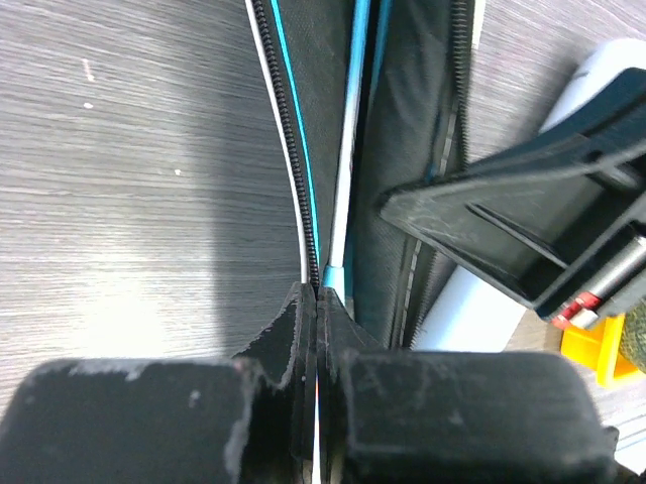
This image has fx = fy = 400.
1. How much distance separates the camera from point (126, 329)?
23.7 cm
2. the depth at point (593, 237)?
16.0 cm
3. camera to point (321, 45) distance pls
14.2 cm
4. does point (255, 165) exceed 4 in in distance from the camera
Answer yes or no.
Yes
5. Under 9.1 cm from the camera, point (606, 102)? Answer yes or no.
No
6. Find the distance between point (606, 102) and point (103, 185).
24.9 cm
